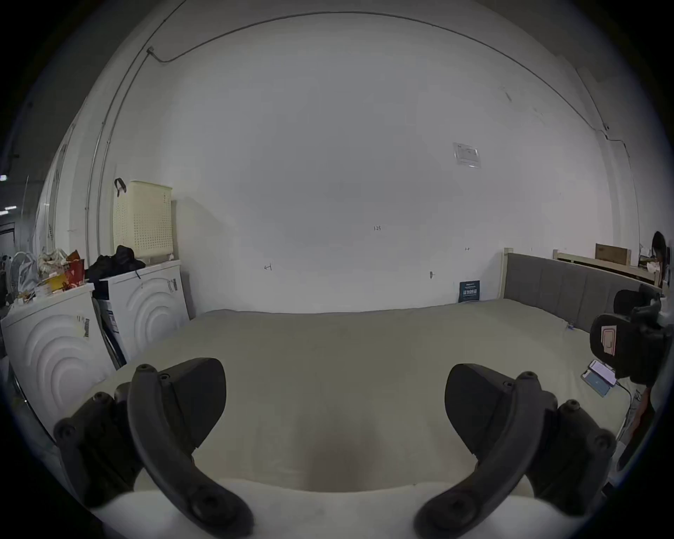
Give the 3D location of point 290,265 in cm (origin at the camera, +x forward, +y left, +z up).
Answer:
(112.2, 27.2, 2.7)

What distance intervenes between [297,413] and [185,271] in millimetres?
1248

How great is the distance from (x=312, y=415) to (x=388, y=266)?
2.909ft

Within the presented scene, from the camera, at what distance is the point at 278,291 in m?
1.145

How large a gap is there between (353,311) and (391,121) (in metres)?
1.194

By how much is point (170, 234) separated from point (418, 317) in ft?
5.197

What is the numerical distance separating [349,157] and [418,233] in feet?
1.956

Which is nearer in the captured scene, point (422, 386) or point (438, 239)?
point (422, 386)

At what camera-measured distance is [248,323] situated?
95.4cm

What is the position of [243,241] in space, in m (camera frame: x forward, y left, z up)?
(1.100, 0.562, 0.170)

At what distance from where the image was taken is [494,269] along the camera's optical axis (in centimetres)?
112.6

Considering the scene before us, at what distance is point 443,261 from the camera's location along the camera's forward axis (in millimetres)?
1121

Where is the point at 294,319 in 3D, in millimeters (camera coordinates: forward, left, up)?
(1019, 229, -262)

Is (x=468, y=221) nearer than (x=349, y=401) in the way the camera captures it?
No

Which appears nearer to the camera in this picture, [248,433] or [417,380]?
[248,433]

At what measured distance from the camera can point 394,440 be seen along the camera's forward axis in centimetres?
30.8

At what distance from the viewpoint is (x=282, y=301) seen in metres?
1.153

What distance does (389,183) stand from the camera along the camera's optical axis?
1045mm

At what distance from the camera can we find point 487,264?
1.121 meters

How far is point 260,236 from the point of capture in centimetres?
109.5

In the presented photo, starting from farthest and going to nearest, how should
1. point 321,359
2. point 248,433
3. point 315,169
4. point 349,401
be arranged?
point 315,169, point 321,359, point 349,401, point 248,433

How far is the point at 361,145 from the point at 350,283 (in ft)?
2.653

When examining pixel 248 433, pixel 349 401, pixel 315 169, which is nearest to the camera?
pixel 248 433
